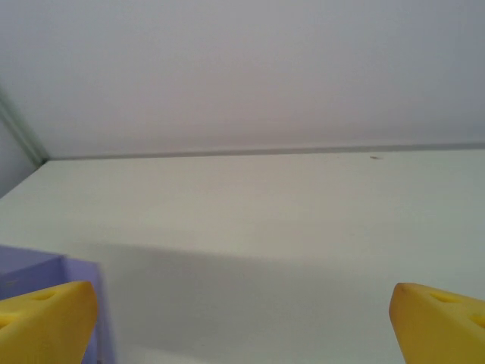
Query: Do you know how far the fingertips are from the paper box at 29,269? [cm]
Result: Roughly 16.5 centimeters
